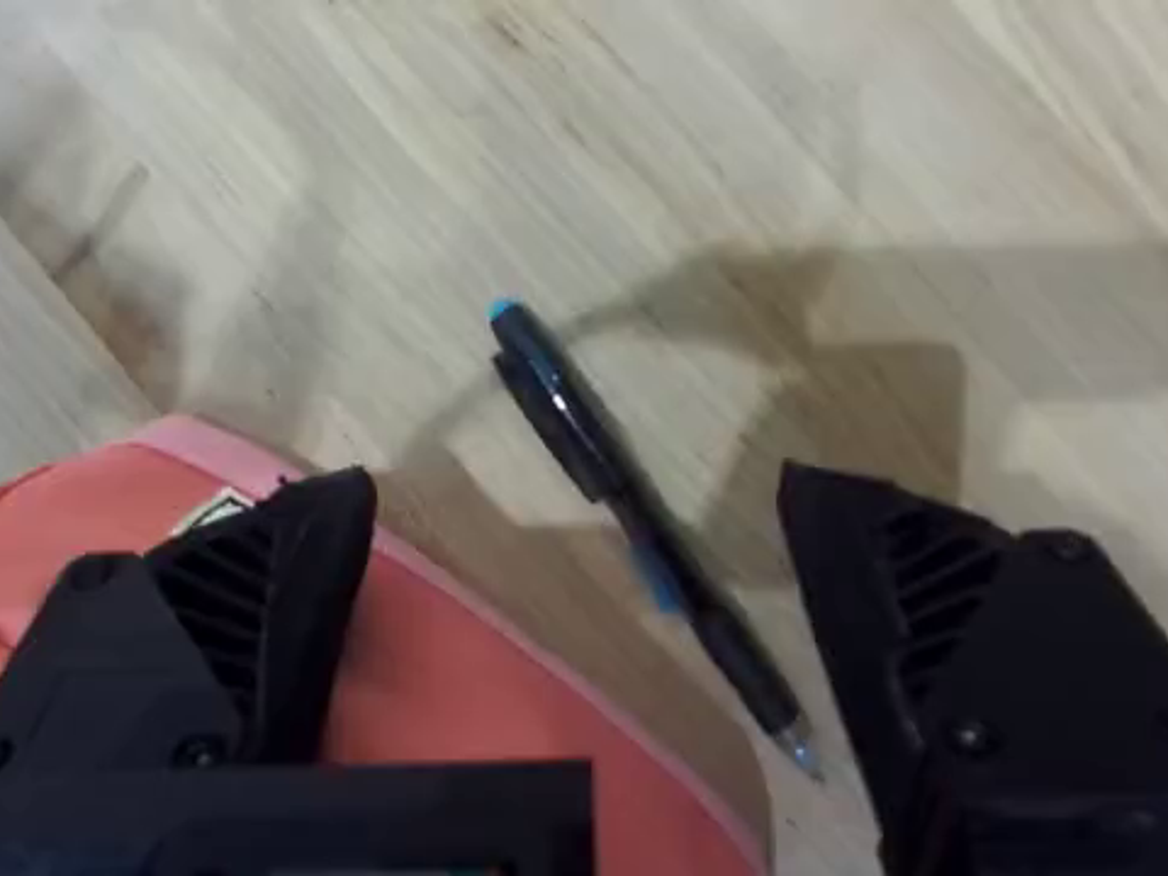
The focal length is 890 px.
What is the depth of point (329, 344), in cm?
24.8
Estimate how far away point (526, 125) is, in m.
0.231
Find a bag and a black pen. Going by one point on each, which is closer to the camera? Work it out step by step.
Bag: at (27, 560), depth ≈ 20.1 cm
Black pen: at (636, 524), depth ≈ 22.9 cm
Compare the depths: 20.1 < 22.9
Answer: bag
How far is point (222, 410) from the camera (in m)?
0.256
